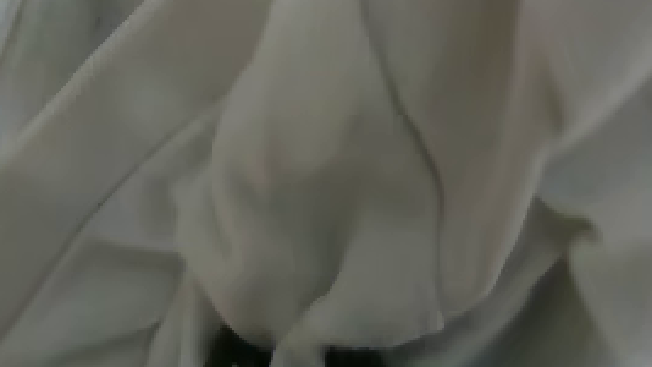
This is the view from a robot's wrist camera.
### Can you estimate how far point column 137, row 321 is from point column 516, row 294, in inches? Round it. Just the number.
2

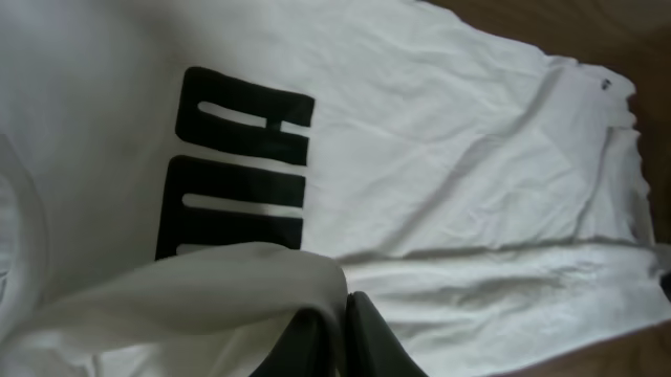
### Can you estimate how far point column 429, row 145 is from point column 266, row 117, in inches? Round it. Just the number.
6

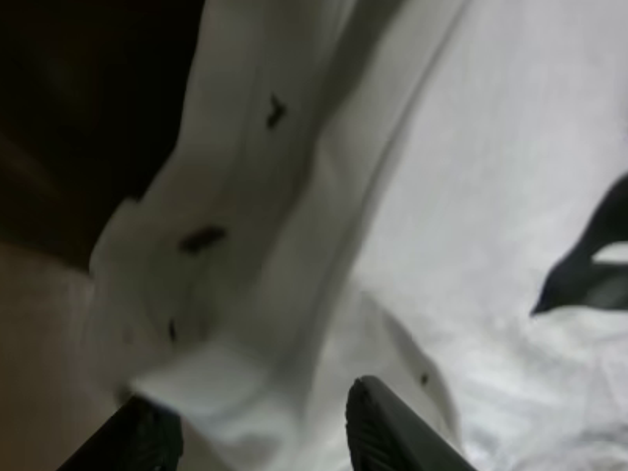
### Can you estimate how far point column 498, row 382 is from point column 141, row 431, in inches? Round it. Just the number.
5

